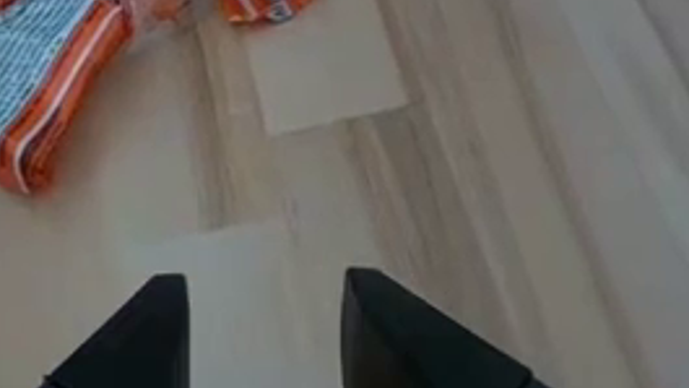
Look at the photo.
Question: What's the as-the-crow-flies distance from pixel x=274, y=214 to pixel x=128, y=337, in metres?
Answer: 0.153

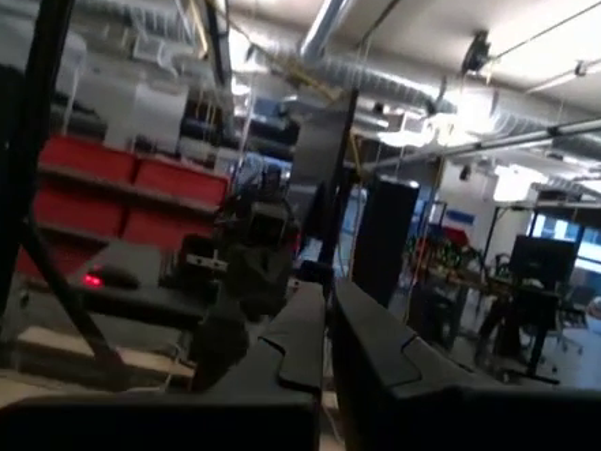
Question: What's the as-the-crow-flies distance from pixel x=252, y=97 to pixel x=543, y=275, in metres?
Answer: 3.573

